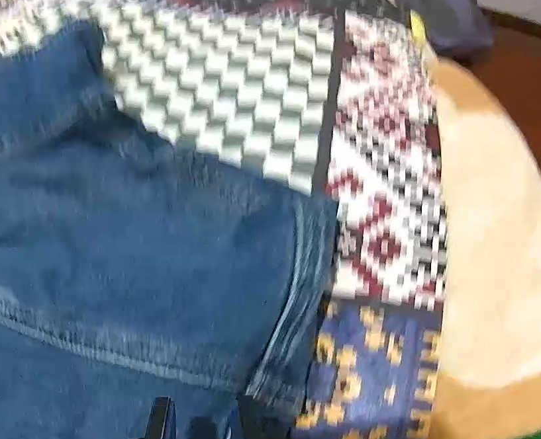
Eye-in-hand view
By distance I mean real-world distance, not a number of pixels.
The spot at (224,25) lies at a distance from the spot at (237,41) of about 0.028 meters.
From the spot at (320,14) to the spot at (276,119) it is 0.144 meters.
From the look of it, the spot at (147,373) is 0.147 meters from the camera.
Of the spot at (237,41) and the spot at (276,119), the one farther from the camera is the spot at (237,41).
